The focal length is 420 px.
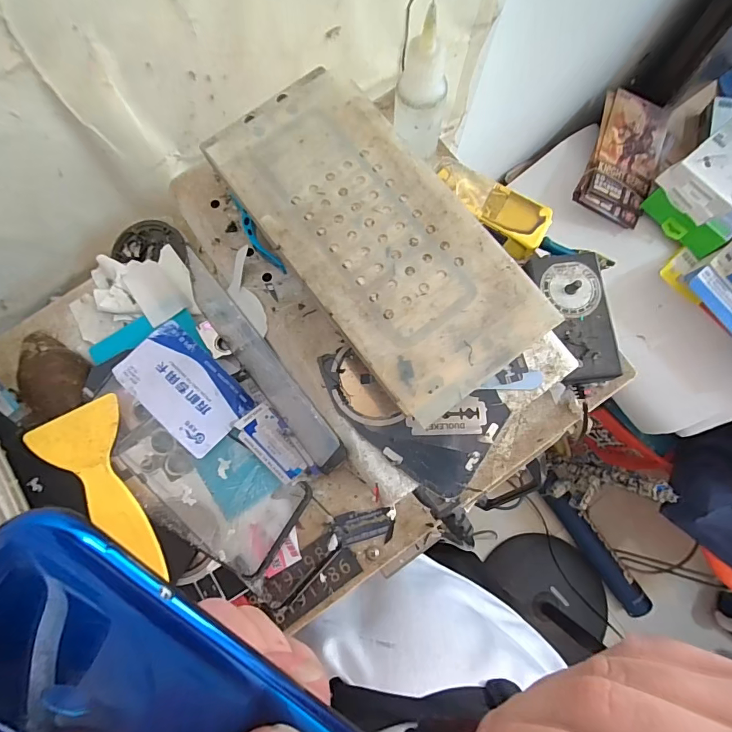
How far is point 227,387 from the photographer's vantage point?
290mm

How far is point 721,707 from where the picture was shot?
10.3 centimetres

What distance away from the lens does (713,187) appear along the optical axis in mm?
633

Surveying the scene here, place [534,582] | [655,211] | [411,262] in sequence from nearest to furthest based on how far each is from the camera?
[411,262]
[655,211]
[534,582]

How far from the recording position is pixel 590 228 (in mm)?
773

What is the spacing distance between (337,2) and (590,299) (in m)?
0.303

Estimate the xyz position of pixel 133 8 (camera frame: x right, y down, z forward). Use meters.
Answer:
(-0.144, -0.222, 0.259)

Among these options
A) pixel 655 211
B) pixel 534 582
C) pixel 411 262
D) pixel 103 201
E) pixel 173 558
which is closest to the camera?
pixel 411 262

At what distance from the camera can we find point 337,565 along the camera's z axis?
0.289 m

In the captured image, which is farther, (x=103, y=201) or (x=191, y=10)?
(x=103, y=201)

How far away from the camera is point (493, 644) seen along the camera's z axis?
0.329 meters

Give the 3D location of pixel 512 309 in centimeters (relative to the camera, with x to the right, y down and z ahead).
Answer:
(6.5, -2.5, 18.5)

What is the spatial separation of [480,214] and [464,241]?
0.131 m

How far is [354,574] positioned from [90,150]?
36.5cm

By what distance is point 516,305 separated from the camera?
0.609ft

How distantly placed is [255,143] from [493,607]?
1.526ft

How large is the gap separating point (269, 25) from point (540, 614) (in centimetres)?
139.0

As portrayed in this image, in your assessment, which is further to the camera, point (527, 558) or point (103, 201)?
point (527, 558)

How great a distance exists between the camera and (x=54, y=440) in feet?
0.881

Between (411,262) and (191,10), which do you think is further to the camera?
(191,10)

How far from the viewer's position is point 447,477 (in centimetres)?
22.0

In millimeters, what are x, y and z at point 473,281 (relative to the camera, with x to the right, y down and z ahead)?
(49, -38, 188)

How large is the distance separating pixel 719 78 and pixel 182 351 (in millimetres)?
1175
